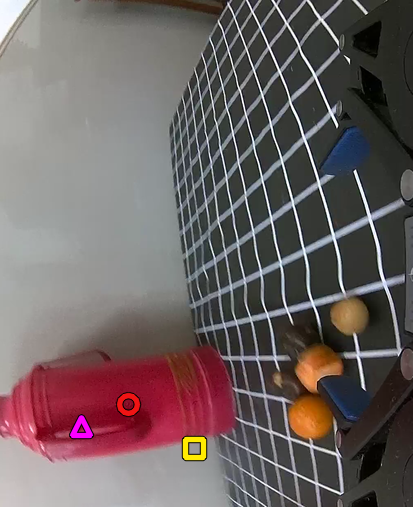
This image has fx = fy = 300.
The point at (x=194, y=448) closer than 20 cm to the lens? no
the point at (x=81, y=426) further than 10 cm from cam yes
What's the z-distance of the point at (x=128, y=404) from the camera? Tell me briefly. Around 34.3 cm.
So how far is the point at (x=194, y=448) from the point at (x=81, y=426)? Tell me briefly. Approximately 24.9 cm.
